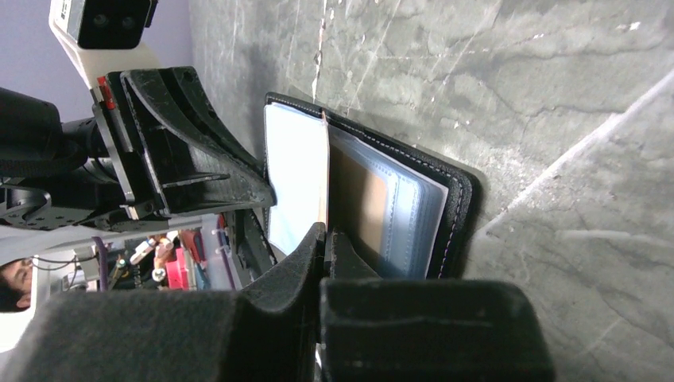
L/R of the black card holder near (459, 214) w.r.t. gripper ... right
